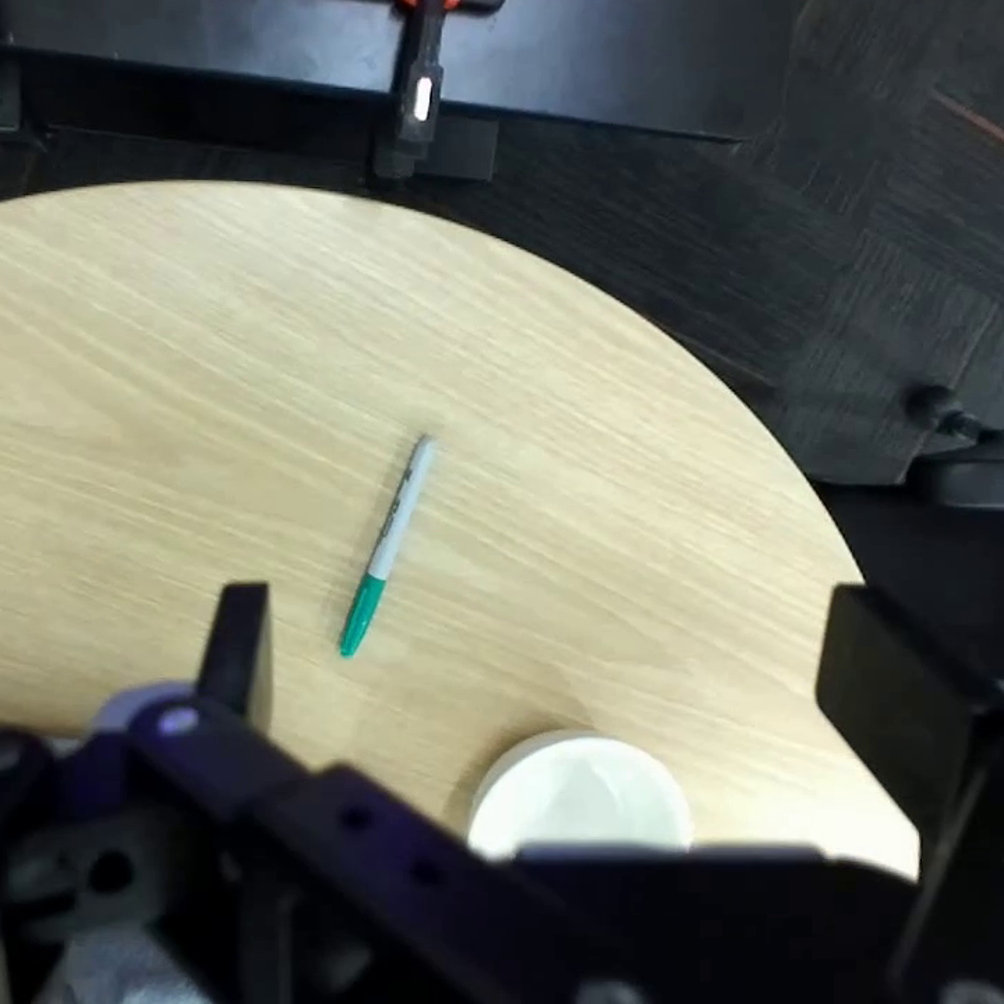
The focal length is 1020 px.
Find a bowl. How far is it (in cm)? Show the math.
Position in the image: (580, 794)
Endpoints: (472, 798), (679, 785)
Size in the image = sqrt((679 - 472)**2 + (798 - 785)**2) = 207 px
Actual size ~ 12.1 cm
Distance = focal length * actual size / size in the image = 1020 * 12.1 / 207 = 59.6 cm
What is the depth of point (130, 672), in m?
0.583
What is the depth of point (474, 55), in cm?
51.8
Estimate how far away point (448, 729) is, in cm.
62.5
